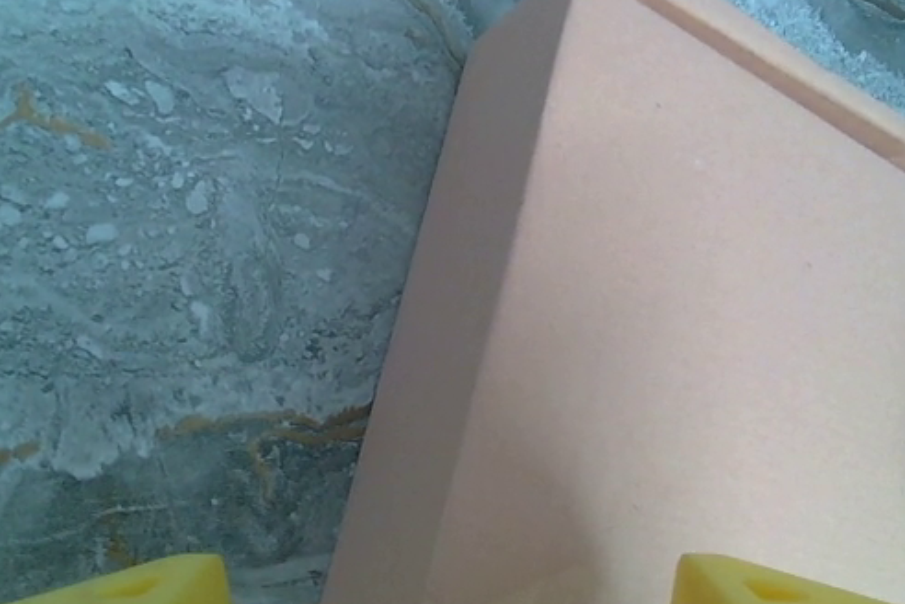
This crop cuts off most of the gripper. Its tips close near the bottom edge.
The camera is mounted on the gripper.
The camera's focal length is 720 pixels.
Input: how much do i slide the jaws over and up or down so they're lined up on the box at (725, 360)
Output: Right: 4.3 centimeters; up: 1.8 centimeters.
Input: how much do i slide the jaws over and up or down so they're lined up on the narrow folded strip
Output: Right: 5.5 centimeters; up: 6.0 centimeters.
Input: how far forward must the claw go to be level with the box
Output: 3.1 centimeters.
